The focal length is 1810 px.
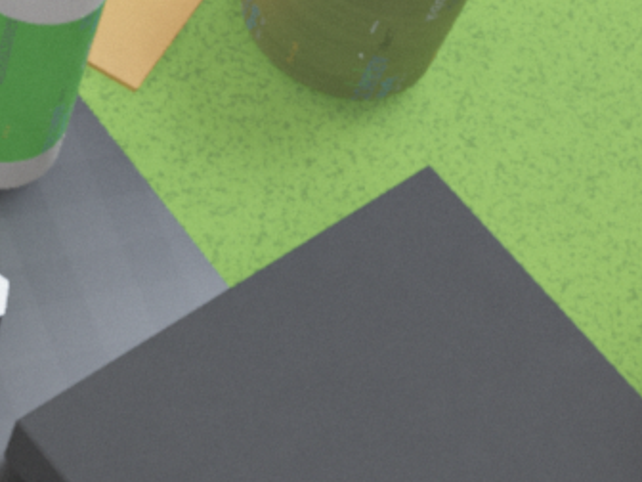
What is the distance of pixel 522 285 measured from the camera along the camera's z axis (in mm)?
587

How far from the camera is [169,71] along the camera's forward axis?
621mm

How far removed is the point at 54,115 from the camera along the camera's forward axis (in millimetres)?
553

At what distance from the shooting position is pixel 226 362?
1.765 feet

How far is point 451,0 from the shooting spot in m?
0.600

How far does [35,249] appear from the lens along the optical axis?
0.568 meters
